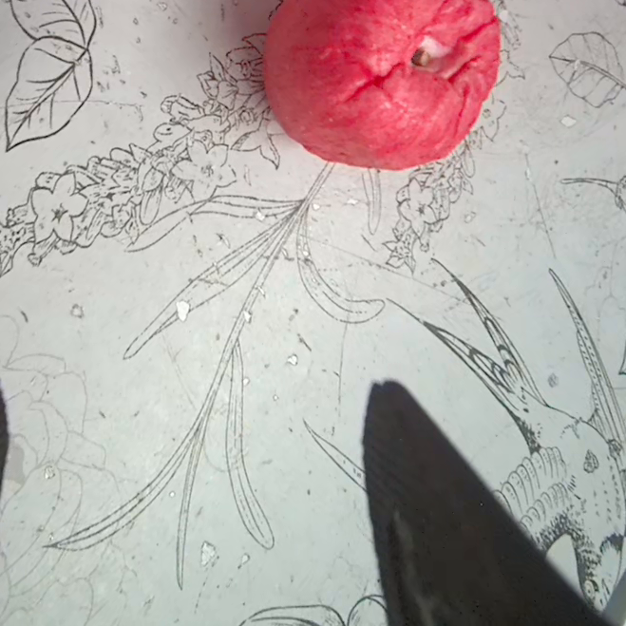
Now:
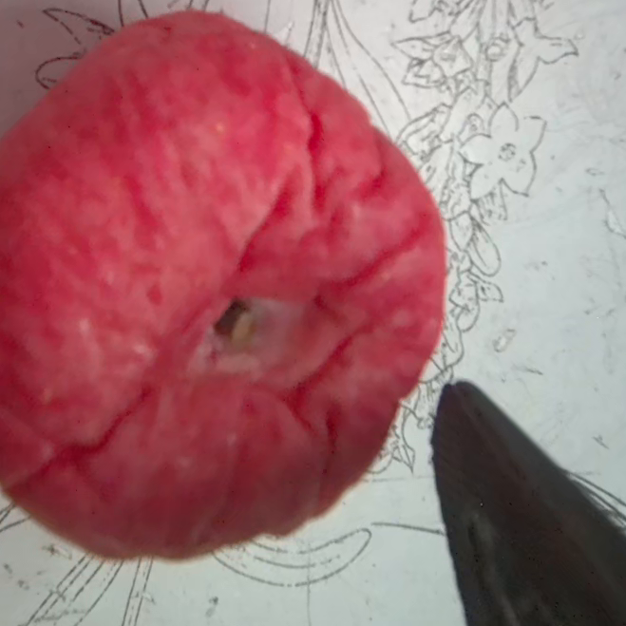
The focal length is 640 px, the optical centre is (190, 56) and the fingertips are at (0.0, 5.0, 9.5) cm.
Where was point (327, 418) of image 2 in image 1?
[463, 89]
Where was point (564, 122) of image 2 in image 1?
[514, 110]
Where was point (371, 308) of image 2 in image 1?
[476, 48]
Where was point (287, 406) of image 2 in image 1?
[448, 82]
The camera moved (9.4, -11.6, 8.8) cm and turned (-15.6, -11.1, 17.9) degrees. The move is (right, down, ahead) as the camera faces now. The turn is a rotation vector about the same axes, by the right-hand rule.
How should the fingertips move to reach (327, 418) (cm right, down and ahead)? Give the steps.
In image 1: (463, 89)
Lens distortion: small
Corrected for the turn = (463, 89) rotated by (15.6, 11.1, -17.9) degrees = (607, -214)
Shift in y = -214 − 418 = -632 px
Pixels from centre = -214 − 56 = -270 px
Depth = (focal length × move down − pixels from centre × move ahead) / shift = (640 × (-11.6) − (-270) × 8.8) / (-632) = (-7424 − (-2376)) / (-632) = -5048 / (-632) = 8.0 cm
Right of the camera ≈ 1.7 cm
Down from the camera ≈ 4.2 cm
From the fingertips = (right, down, depth) − fingertips = (1.7, 4.2, 8.0) − (0.0, 5.0, 9.5) = (1.7, -0.8, -1.5) cm
Between the fingers? maybe
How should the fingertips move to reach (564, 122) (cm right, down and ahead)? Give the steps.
In image 1: (514, 110)
Lens distortion: small
Corrected for the turn = (514, 110) rotated by (15.6, 11.1, -17.9) degrees = (677, -212)
Shift in y = -212 − 122 = -334 px
Pixels from centre = -212 − 56 = -268 px
Depth = (focal length × move down − pixels from centre × move ahead) / shift = (640 × (-11.6) − (-268) × 8.8) / (-334) = (-7424 − (-2358.4)) / (-334) = -5065.6 / (-334) = 15.2 cm
Right of the camera = (x − centre x) × depth / focal length = (564 − 190) × 15.2 / 640 = 8.9 cm
Down from the camera = (y − centre y) × depth / focal length = (122 − 56) × 15.2 / 640 = 1.6 cm
From the fingertips = (right, down, depth) − fingertips = (8.9, 1.6, 15.2) − (0.0, 5.0, 9.5) = (8.9, -3.4, 5.7) cm
Between the fingers? no
